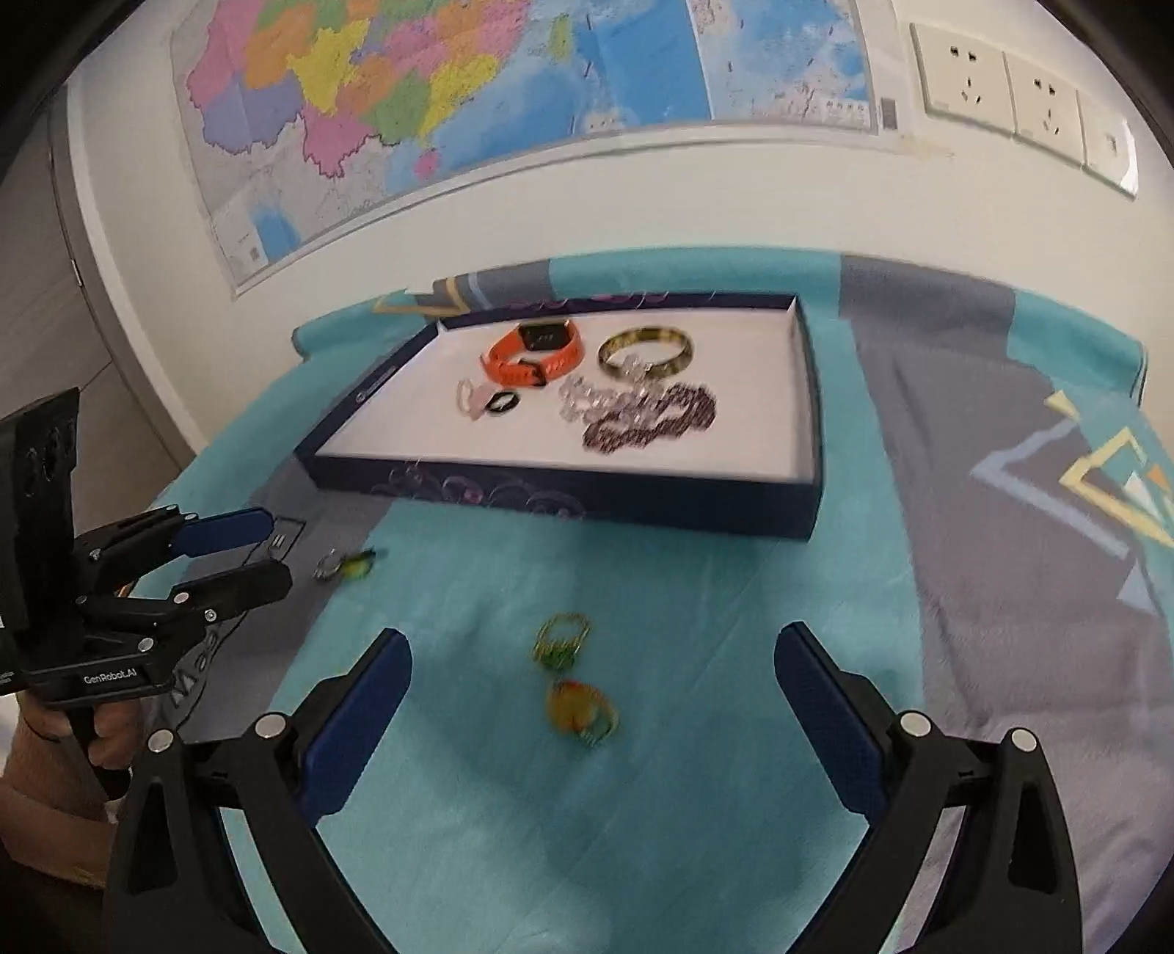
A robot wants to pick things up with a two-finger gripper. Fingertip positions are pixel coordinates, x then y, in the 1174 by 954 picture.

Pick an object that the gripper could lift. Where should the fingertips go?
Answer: [[511, 669], [618, 635]]

